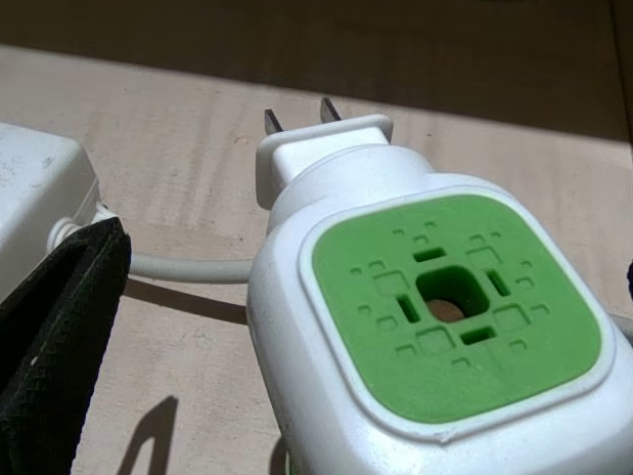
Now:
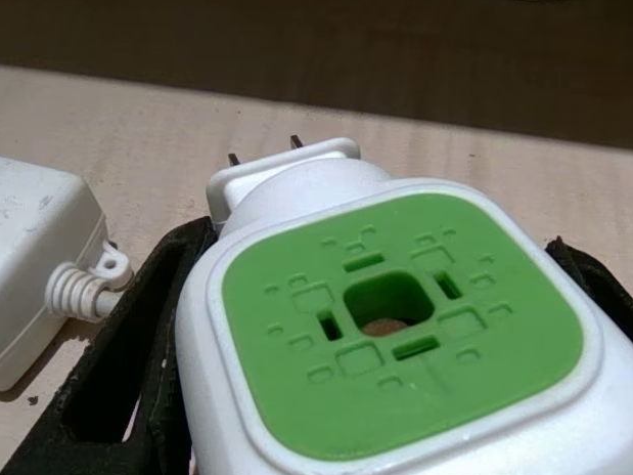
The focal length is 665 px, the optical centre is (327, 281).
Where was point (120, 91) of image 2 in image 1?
[106, 70]
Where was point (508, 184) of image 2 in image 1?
[460, 161]
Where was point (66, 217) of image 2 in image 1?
[67, 177]
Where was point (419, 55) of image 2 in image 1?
[383, 45]
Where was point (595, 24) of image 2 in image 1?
[542, 21]
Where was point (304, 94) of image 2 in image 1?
[277, 77]
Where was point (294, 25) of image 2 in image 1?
[268, 14]
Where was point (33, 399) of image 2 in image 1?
hidden
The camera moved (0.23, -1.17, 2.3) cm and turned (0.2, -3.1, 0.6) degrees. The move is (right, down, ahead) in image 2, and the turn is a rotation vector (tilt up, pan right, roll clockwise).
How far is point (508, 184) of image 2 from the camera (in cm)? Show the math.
Match in image 1: (460, 161)
Lens distortion: small
Without the rotation = (460, 161) rotated by (-0.2, 3.1, -0.6) degrees = (496, 160)
Parallax in y = 160 - 184 = -24 px
Pixels from centre = 160 - 281 = -121 px
Depth = (focal length · move down - pixels from centre · move ahead) / parallax = (665 · (-1.17) - (-121) · 2.3) / (-24) = (-778.05 - (-278.3)) / (-24) = -499.75 / (-24) = 20.8 cm
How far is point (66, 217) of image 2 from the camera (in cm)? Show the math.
Match in image 1: (67, 177)
Lens distortion: small
Without the rotation = (67, 177) rotated by (-0.2, 3.1, -0.6) degrees = (107, 184)
Parallax in x = 107 - 66 = 41 px
Pixels from centre = 107 - 327 = -220 px
Depth = (focal length · move right - pixels from centre · move ahead) / parallax = (665 · 0.23 - (-220) · 2.3) / 41 = (152.95 - (-506)) / 41 = 658.95 / 41 = 16.1 cm
